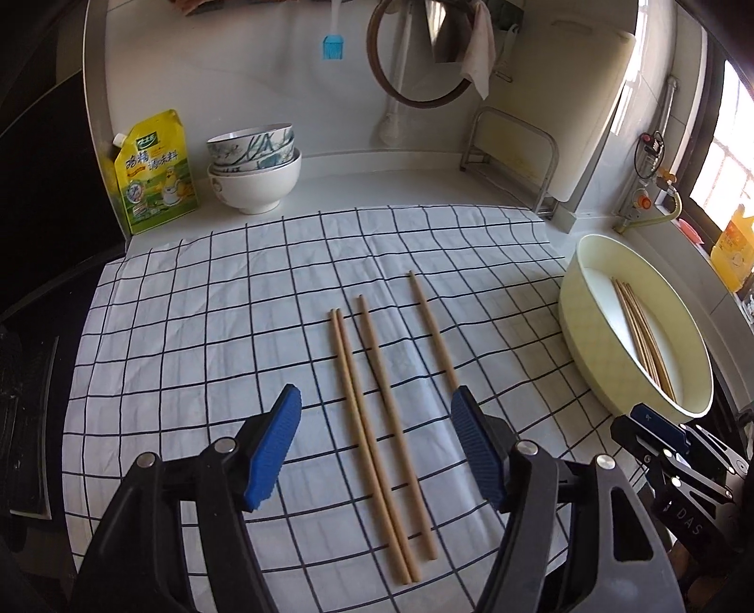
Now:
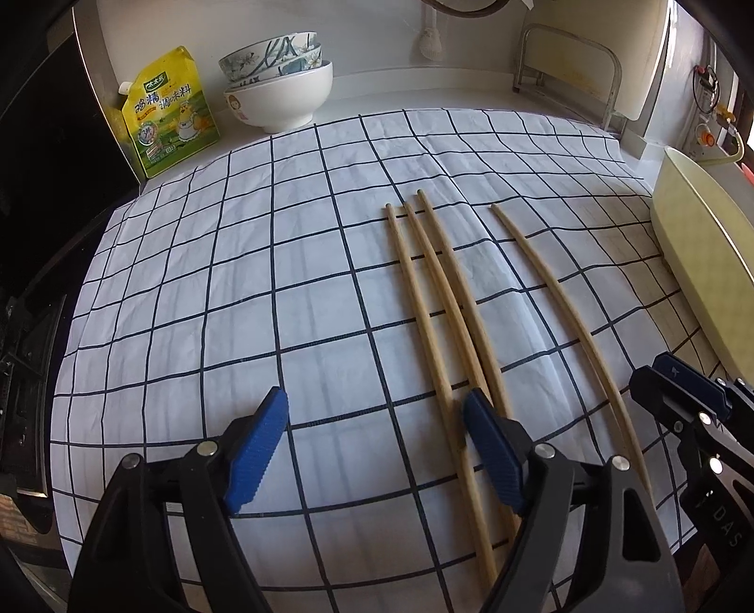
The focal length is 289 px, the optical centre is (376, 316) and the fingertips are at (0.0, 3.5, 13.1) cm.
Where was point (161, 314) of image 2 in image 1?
[166, 378]
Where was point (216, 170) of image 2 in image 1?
[199, 249]
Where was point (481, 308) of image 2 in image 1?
[394, 390]
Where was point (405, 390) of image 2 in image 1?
[343, 442]
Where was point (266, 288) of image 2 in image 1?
[251, 369]
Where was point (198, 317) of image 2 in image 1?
[199, 385]
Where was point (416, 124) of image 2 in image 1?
[365, 223]
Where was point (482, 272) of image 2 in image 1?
[398, 364]
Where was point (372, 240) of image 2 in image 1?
[323, 337]
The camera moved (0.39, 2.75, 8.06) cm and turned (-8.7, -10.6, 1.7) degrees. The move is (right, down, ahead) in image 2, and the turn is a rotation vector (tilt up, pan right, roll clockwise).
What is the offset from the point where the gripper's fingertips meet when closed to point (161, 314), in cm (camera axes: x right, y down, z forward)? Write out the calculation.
Same point in image 1: (166, 378)
Lens distortion: too large to triangulate
Depth ≈ 15.5 cm
Right of the camera ≈ -14.5 cm
Down from the camera ≈ -0.1 cm
Offset = (right, down, depth) - fingertips = (-14.5, -0.1, 15.5) - (0.0, 3.5, 13.1) = (-14.5, -3.6, 2.4) cm
Between the fingers? no
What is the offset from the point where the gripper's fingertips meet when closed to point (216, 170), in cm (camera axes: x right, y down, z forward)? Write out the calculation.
Same point in image 1: (199, 249)
Lens distortion: too large to triangulate
Depth ≈ 23.3 cm
Right of the camera ≈ -16.2 cm
Down from the camera ≈ -14.8 cm
Offset = (right, down, depth) - fingertips = (-16.2, -14.8, 23.3) - (0.0, 3.5, 13.1) = (-16.2, -18.3, 10.2) cm
Between the fingers? no
